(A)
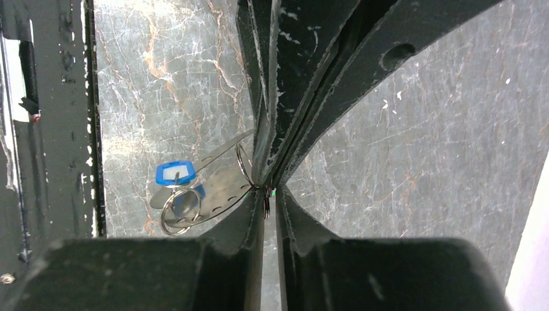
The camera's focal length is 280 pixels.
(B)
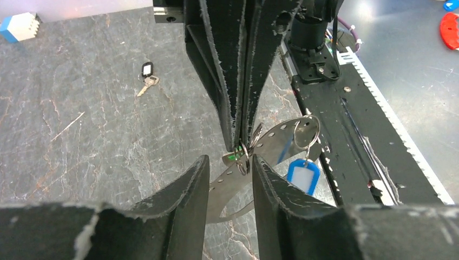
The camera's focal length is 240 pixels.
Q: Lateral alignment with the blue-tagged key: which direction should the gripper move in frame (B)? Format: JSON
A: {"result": "right"}
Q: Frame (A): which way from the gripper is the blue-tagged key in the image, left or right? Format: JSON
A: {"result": "left"}
